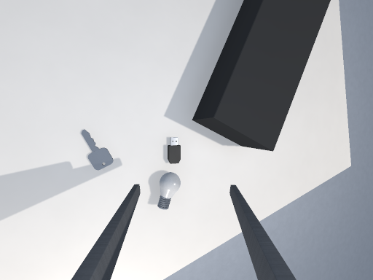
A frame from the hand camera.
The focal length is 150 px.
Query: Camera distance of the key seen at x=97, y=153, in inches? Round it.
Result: The key seen at x=97, y=153 sits about 8in away.
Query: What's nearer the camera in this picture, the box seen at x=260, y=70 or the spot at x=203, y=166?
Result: Should be the box seen at x=260, y=70.
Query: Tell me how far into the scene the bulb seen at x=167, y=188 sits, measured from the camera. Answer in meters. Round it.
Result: Around 0.21m.
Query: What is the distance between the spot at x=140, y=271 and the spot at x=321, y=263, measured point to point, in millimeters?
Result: I get 2500mm.
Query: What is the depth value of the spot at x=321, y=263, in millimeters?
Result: The spot at x=321, y=263 sits about 1749mm away.
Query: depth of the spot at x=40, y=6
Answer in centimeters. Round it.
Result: I'd estimate 17cm.
